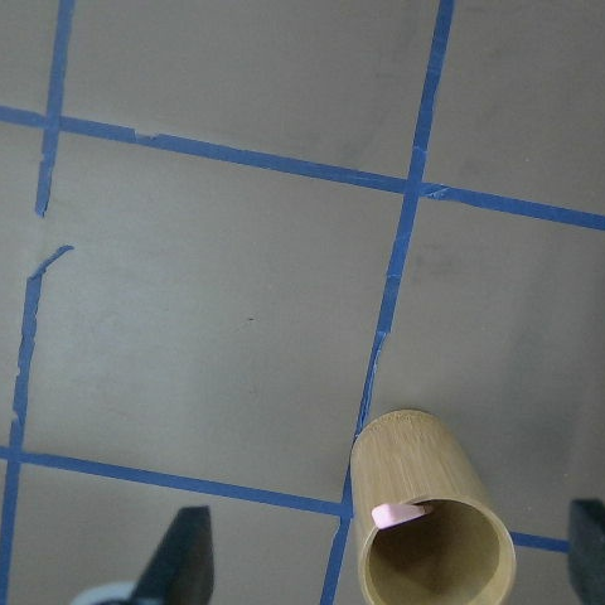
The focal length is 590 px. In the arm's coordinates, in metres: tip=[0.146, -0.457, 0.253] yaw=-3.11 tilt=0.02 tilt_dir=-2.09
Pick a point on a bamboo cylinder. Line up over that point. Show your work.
Bamboo cylinder: at (448, 557)
Where the gripper would land: (357, 350)
Error right in the image ≈ 0.051 m
Error up in the image ≈ -0.119 m
Image right, in the arm's axes = (cos(yaw), sin(yaw)) = (cos(-3.11), sin(-3.11)) = (-1.000, -0.032)
Image up, in the arm's axes = (-sin(yaw), cos(yaw)) = (0.032, -1.000)
Move = error right × image right + error up × image up = 0.051 × (-1.000, -0.032) + (-0.119) × (0.032, -1.000) = (-0.055, 0.117) m
New position = tip + move = (0.146, -0.457) + (-0.055, 0.117) = (0.091, -0.340) m
Distance to move = √((-0.055)² + 0.117²) = 0.129 m
Lined up to begin with (within 0.02 m)? 0.129 ≥ 0.02, so no
